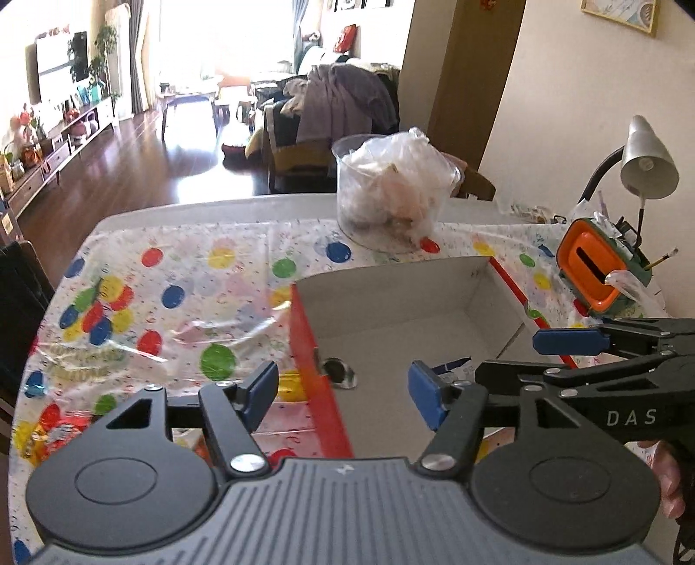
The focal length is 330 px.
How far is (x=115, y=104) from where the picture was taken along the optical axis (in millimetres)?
3015

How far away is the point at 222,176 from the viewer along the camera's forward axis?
2331mm

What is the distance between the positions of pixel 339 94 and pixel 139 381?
73.49 inches

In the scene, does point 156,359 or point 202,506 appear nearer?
point 202,506

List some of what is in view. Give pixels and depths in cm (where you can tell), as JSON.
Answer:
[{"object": "clear wrapper", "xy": [340, 373]}, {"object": "worktop", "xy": [183, 209], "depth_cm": 60.2}, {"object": "silver gooseneck desk lamp", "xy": [647, 161]}]

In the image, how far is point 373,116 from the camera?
5.852 ft

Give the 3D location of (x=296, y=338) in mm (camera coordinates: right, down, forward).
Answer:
(-53, 54, 356)

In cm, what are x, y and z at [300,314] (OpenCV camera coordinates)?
(-4.2, 2.3, 31.7)

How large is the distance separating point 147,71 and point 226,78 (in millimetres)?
1249

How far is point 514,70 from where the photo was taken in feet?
3.031

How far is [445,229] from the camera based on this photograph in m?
0.657

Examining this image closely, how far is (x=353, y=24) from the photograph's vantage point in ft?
7.744

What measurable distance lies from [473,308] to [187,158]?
9.478ft

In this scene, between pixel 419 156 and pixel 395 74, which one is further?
pixel 395 74

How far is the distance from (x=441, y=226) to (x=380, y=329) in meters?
0.333

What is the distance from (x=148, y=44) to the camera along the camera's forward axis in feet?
9.431

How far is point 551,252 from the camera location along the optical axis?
667 millimetres

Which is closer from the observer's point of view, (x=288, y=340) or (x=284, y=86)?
(x=288, y=340)
